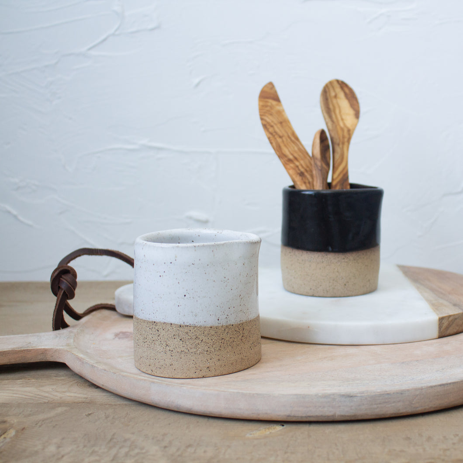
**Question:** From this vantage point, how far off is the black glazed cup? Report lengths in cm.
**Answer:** 57.0 centimetres

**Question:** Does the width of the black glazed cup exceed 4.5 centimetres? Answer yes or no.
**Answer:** yes

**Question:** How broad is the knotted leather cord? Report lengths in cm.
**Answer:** 6.7 centimetres

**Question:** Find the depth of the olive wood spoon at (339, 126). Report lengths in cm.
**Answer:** 59.4 centimetres

